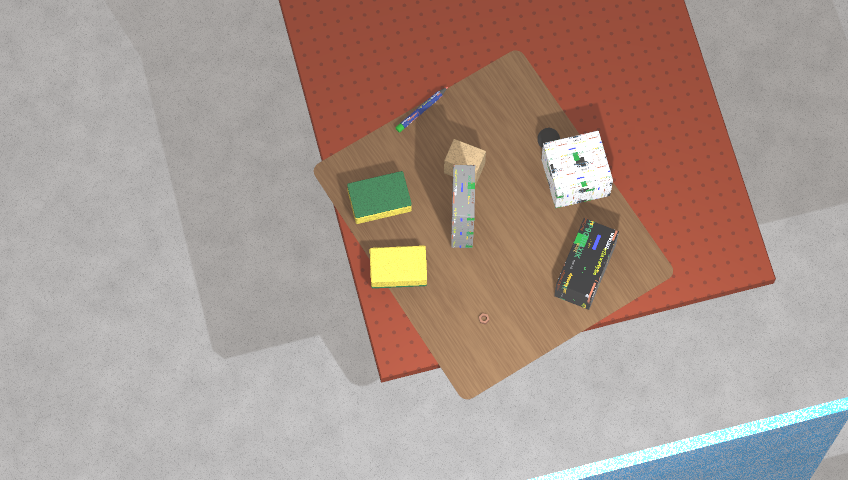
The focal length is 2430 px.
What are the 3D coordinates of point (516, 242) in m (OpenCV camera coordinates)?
(0.161, 0.004, 4.227)

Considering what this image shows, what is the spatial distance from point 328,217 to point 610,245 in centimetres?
102.2

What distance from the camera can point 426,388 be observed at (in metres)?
4.907

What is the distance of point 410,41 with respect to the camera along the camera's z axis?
435.5 centimetres

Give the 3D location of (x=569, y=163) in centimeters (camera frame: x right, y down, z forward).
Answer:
(25.2, -13.2, 419.6)

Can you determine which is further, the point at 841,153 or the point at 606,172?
the point at 841,153

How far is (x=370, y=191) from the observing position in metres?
4.221

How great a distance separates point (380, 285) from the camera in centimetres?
418.4

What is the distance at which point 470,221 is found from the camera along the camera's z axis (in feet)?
13.437

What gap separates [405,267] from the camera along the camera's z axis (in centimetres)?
417.3

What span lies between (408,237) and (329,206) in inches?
32.58

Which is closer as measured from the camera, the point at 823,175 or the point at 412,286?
the point at 412,286

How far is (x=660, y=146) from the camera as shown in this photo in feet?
14.070

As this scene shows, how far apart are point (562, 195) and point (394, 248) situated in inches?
11.99

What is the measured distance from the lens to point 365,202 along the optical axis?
13.825 feet

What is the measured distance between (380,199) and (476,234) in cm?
17.9

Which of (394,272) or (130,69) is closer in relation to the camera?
(394,272)
